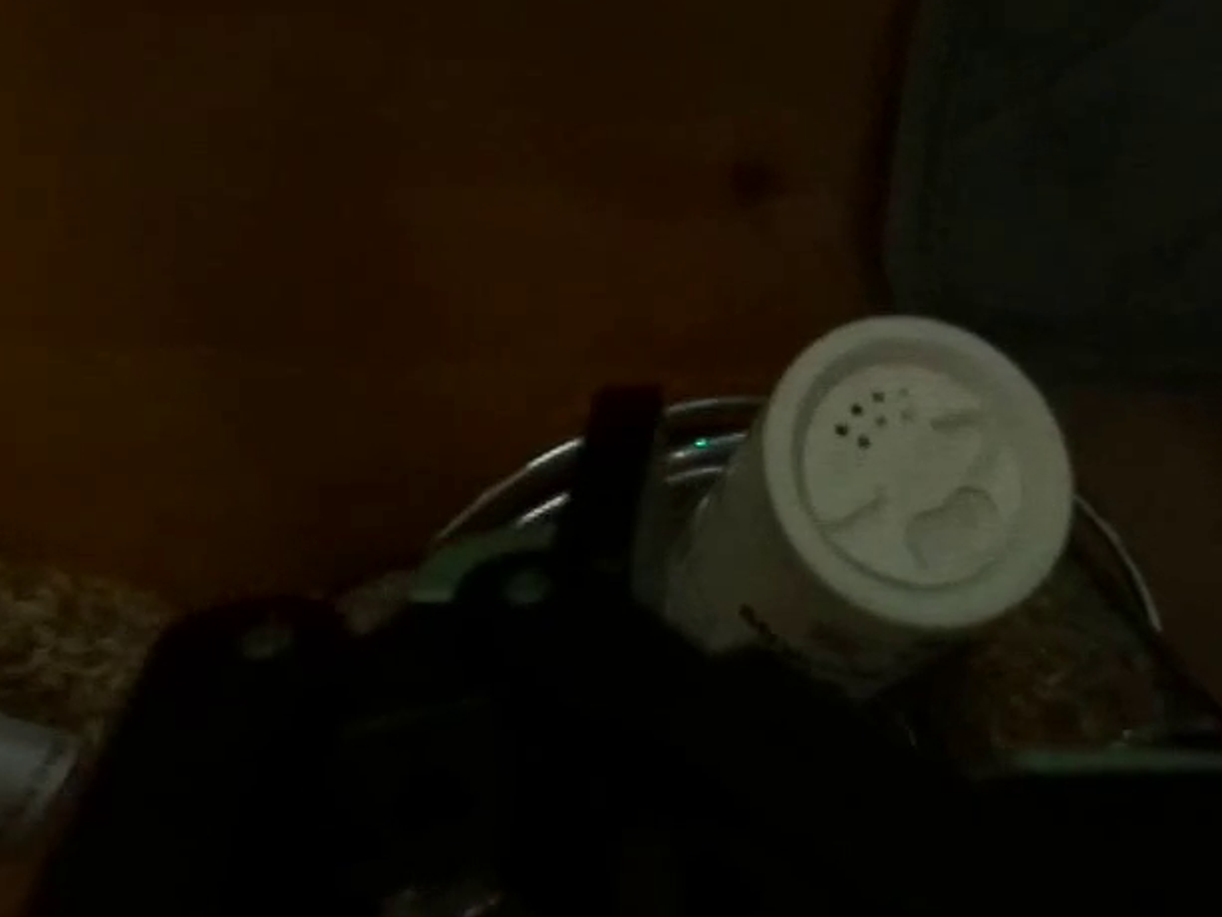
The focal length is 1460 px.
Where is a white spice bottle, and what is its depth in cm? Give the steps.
Position in the image: (884, 521)
Endpoints: (750, 433), (1015, 604)
Size in pixels = √((1015 - 750)² + (604 - 433)²) = 315 px
Real size ≈ 3.8 cm
Depth = focal length · real size / size in pixels = 1460 · 3.8 / 315 = 17.6 cm
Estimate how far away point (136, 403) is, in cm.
23.9
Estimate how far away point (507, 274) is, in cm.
25.5
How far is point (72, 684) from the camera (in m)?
0.218
